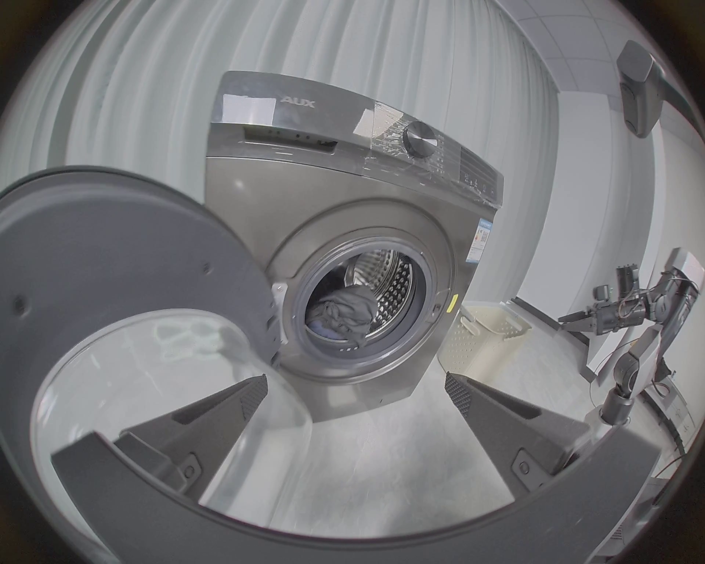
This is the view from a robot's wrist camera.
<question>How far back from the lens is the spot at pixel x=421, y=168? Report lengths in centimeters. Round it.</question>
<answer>28</answer>
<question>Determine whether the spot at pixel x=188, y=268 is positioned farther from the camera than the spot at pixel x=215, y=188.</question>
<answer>Nope.</answer>
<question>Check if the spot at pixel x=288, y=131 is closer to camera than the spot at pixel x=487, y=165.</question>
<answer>Yep.</answer>
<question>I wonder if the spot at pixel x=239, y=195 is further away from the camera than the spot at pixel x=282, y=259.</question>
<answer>Nope.</answer>
